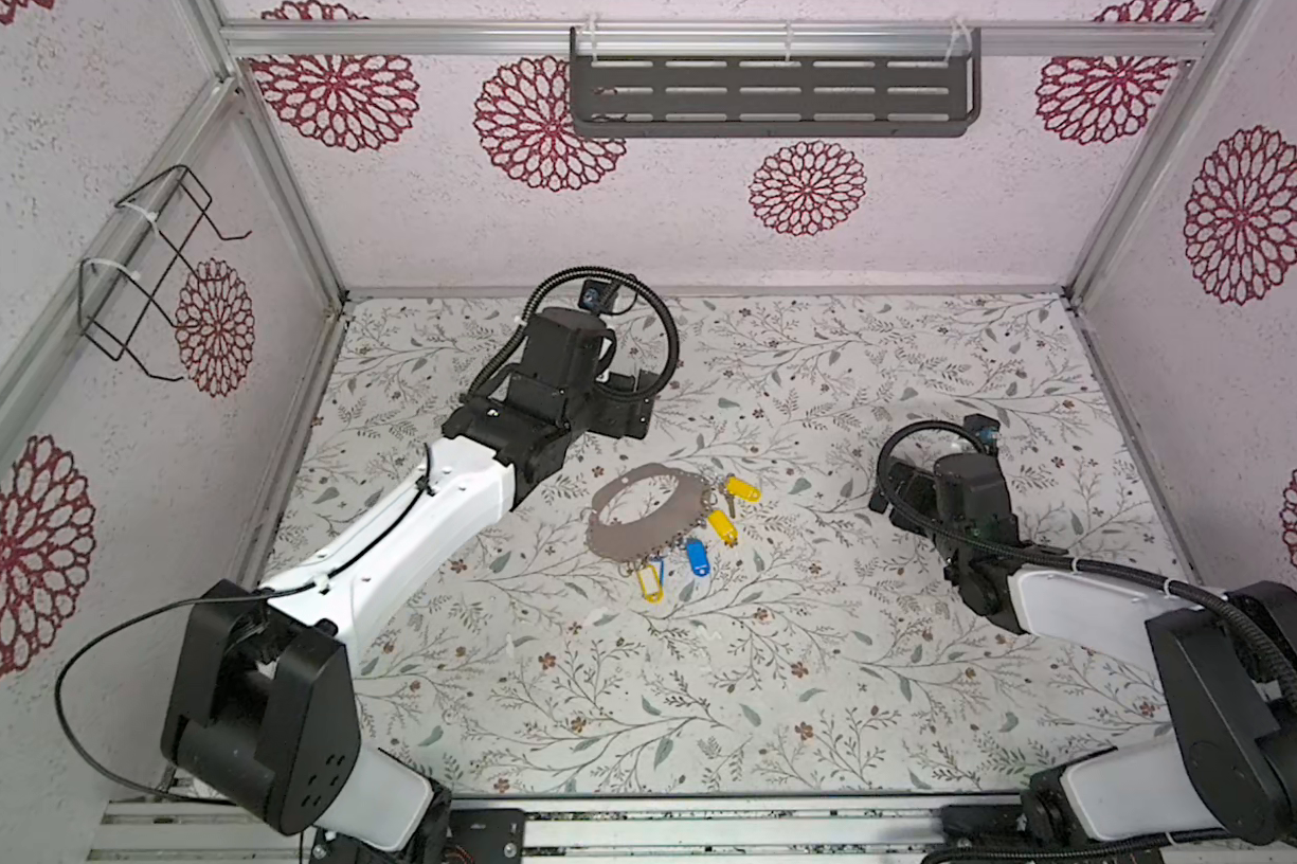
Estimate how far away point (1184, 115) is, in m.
1.016
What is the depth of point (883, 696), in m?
0.856
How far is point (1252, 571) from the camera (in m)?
0.926
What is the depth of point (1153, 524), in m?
0.986
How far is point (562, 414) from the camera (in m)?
0.659
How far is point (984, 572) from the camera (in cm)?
69.9
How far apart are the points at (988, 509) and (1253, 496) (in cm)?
44.6
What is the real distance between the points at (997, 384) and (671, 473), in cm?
48.8
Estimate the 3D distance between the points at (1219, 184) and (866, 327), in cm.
47.4
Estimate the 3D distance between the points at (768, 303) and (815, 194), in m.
0.181
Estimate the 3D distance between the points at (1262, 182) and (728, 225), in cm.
66.2
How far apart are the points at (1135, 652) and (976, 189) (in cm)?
76.9
